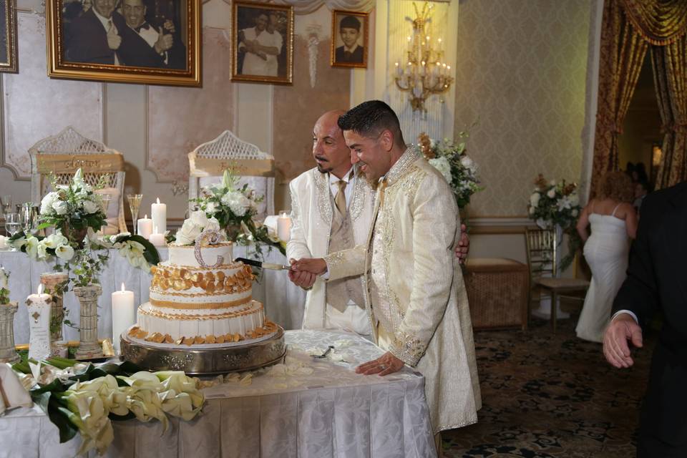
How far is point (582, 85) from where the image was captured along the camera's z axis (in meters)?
8.22

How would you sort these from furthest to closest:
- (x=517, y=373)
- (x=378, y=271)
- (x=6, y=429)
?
(x=517, y=373) > (x=378, y=271) > (x=6, y=429)

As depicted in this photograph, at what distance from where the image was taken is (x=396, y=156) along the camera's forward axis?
2631 mm

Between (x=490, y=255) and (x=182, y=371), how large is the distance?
21.3 feet

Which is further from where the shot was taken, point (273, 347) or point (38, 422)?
point (273, 347)

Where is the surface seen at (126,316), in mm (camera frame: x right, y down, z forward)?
(-947, 382, 2879)

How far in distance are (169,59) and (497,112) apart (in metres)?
3.78

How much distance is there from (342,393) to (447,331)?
640mm

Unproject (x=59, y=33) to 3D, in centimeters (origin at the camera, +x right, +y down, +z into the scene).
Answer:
(-286, -198, 667)

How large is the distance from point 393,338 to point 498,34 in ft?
19.7

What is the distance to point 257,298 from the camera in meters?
4.53

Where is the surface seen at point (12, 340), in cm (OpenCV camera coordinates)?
(-122, 41, 244)

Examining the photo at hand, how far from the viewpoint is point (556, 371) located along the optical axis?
5.91 meters

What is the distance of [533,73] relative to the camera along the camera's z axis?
26.1ft

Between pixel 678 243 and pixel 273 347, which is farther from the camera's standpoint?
pixel 273 347

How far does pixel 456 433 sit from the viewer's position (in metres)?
4.47

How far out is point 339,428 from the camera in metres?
2.07

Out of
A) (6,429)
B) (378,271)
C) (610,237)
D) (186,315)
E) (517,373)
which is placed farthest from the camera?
(610,237)

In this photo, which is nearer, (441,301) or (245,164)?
(441,301)

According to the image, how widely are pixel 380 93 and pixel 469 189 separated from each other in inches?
86.4

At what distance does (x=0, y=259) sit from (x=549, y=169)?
6.25 metres

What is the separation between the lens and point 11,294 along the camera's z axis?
13.4ft

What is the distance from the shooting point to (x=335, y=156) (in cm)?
350
